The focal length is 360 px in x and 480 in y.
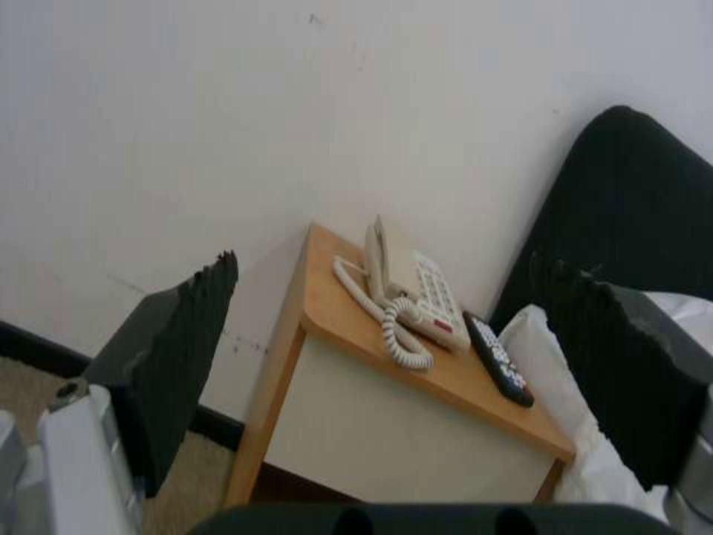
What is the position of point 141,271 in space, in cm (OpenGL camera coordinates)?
(-42.7, -0.7, -71.6)

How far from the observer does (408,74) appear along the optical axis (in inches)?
26.37

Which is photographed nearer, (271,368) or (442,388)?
(442,388)

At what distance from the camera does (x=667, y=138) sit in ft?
2.27

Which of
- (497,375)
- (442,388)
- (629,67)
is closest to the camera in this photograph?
(442,388)

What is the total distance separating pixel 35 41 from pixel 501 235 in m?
0.88

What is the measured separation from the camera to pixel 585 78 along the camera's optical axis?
2.303ft

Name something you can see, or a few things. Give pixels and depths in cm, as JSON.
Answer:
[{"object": "nightstand", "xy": [416, 416], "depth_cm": 46.9}]

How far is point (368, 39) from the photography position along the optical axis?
64.8cm

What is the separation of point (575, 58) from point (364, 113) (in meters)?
0.41

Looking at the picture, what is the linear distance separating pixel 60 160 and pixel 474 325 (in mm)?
769

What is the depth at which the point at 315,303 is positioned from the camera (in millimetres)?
453

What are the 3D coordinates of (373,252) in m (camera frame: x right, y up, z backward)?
(0.026, 0.018, -0.597)

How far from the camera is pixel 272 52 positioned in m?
0.64

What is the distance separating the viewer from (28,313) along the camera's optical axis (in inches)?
28.12

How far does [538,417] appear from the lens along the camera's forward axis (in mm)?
534

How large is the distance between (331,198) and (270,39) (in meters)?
0.23

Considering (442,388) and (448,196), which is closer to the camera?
(442,388)
